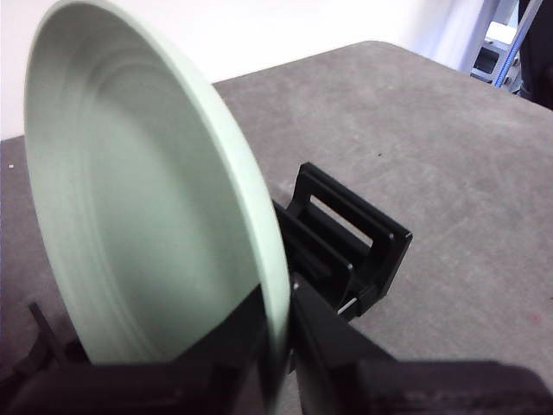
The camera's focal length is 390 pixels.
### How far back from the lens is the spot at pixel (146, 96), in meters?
0.153

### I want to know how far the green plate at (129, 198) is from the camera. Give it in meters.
0.181

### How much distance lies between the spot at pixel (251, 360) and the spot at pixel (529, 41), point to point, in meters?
1.442

